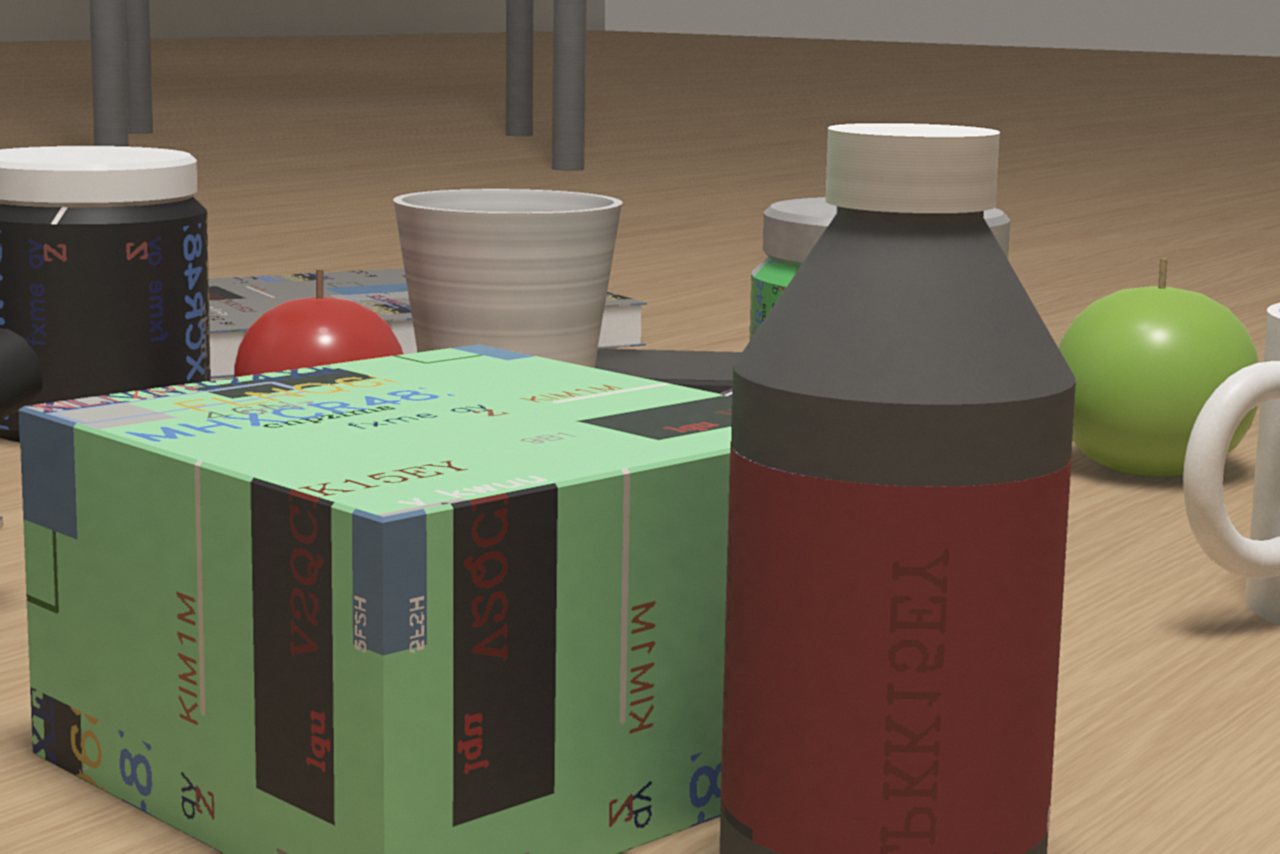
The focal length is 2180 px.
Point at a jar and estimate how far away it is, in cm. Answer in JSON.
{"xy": [104, 269], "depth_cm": 75.2}
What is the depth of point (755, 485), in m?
0.382
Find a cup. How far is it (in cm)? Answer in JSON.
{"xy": [508, 269], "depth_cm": 77.1}
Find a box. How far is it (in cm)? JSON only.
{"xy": [386, 604], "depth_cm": 37.2}
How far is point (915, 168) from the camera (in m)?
0.370
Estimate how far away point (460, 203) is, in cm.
83.8
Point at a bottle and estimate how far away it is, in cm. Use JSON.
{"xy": [897, 525], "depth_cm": 36.7}
